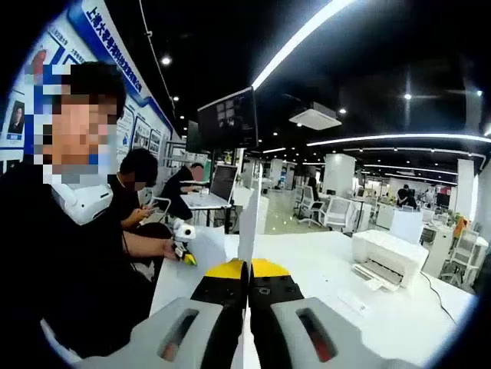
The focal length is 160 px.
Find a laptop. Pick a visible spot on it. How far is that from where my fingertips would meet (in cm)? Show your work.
Where the fingertips would meet: at (259, 252), depth ≈ 12.8 cm
Laptop: at (219, 197), depth ≈ 110.1 cm
Forward = object depth - fingertip depth = 110.1 - 12.8 = 97.3 cm
Right of the fingertips ≈ -19.9 cm
Down from the fingertips ≈ 2.3 cm
Straight-line distance = sqrt(forward^2 + right^2 + down^2) = sqrt(97.3^2 + (-19.9)^2 + 2.3^2) = 99.3 cm
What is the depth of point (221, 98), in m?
0.969
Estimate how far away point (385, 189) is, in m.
4.138
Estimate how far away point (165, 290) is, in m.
0.354
